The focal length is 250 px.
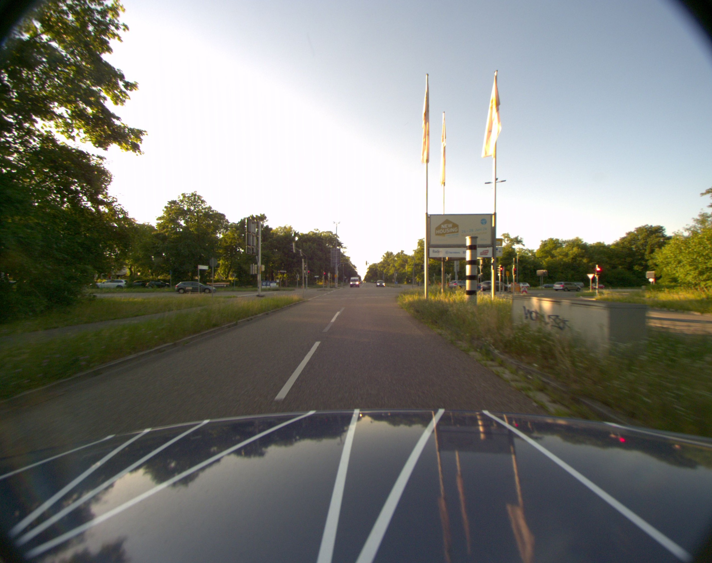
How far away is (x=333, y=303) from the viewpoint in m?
18.1

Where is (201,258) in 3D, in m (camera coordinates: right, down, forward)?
(-29.09, -4.81, 46.62)

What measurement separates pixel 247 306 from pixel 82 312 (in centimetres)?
571

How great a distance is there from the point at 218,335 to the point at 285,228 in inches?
2926

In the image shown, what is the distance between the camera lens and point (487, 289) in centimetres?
3829

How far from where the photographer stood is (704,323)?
10.7 metres

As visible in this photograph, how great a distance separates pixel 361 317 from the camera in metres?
10.8

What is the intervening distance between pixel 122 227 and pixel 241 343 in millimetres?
13504

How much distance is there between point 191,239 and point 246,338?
44322 millimetres

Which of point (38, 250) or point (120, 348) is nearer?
point (120, 348)

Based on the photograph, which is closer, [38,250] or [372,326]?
[372,326]

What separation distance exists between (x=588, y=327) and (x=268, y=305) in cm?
1265

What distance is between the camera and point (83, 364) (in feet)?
14.1

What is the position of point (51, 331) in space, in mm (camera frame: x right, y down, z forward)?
(-9160, 1424, 7489)

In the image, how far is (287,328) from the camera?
8933mm

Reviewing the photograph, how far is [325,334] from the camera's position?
7798 mm

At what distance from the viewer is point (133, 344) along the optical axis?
5.38m

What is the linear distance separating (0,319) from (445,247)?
1795 centimetres

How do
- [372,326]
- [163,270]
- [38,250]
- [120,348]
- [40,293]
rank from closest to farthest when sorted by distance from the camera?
[120,348] → [372,326] → [38,250] → [40,293] → [163,270]

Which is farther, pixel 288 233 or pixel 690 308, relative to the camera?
pixel 288 233

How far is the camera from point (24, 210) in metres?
7.51

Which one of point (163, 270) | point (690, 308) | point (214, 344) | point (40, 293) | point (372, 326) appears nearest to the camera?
point (214, 344)

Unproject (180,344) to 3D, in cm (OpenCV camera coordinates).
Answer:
(-466, 157, 660)
